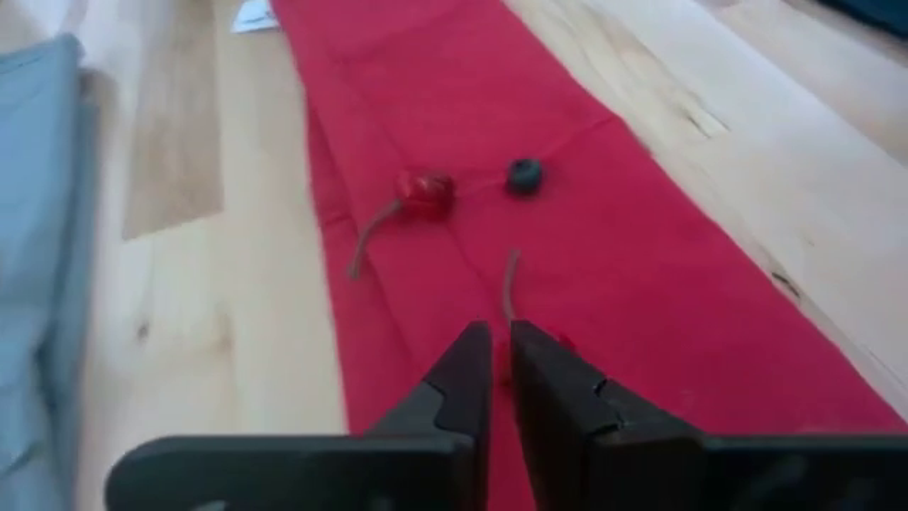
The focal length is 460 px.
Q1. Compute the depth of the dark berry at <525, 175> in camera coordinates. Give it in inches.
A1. roughly 7.0 in

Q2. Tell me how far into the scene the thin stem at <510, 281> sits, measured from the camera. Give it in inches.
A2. roughly 6.3 in

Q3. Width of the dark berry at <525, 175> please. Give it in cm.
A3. roughly 1.4 cm

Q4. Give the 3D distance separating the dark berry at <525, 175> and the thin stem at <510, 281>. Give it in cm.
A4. roughly 4.5 cm

